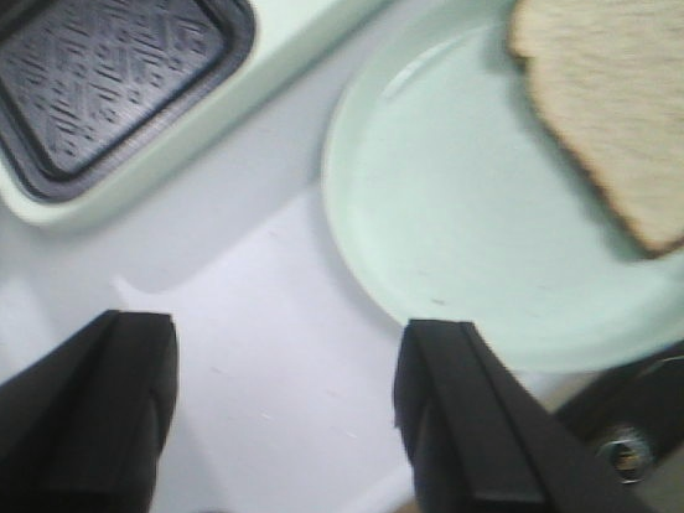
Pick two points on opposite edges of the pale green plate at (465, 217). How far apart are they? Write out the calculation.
True size ≈ 17.0 cm
Edge pixels: (392, 42), (578, 370)
Apparent size = √((578 − 392)² + (370 − 42)²) = 377 px
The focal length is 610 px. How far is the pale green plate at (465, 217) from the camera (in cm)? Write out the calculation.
Distance from the camera = focal length × true size / apparent size = 610 × 17.0 / 377 = 27.5 cm
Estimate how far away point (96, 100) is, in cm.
29.3
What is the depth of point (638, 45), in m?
0.270
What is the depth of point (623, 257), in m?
0.268
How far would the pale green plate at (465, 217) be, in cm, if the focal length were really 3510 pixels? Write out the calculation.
Distance from the camera = focal length × true size / apparent size = 3510 × 17.0 / 377 = 158.3 cm
